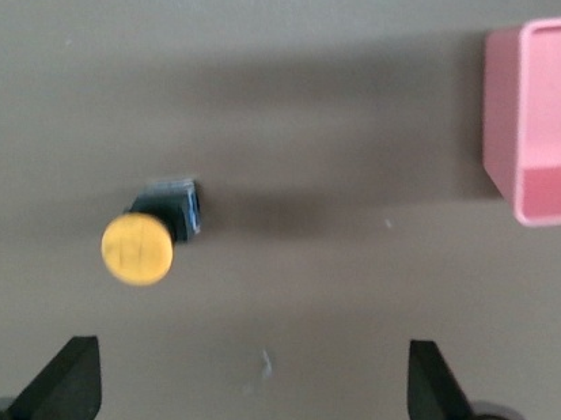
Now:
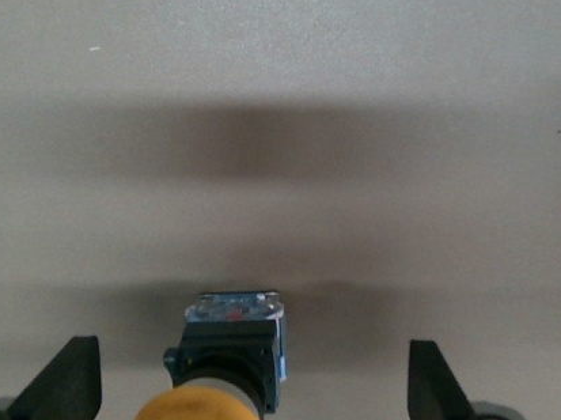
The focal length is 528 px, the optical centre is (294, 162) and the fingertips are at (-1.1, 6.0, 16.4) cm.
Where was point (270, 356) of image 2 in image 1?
[181, 210]
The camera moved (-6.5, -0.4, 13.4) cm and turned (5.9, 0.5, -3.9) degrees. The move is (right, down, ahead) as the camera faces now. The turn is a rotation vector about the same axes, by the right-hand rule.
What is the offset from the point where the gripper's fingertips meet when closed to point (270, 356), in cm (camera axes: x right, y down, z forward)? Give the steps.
In image 1: (181, 210)
Lens distortion: small
With the camera's turn undone = (181, 210) rotated by (-5.9, -0.5, 3.9) degrees = (170, 257)
Parallax in x = 170 - 270 = -100 px
Pixels from centre = 170 - 294 = -124 px
Depth = (focal length * move right - pixels from centre * move ahead) / parallax = (528 * (-6.5) - (-124) * 13.4) / (-100) = (-3432 - (-1661.6)) / (-100) = -1770.4 / (-100) = 17.7 cm
Right of the camera = (x - centre x) * depth / focal length = (270 - 294) * 17.7 / 528 = -0.8 cm
Down from the camera = (y - centre y) * depth / focal length = (356 - 162) * 17.7 / 528 = 6.5 cm
Offset = (right, down, depth) - fingertips = (-0.8, 6.5, 17.7) - (-1.1, 6.0, 16.4) = (0.3, 0.5, 1.3) cm
Would closing now pinch that exact spot? maybe
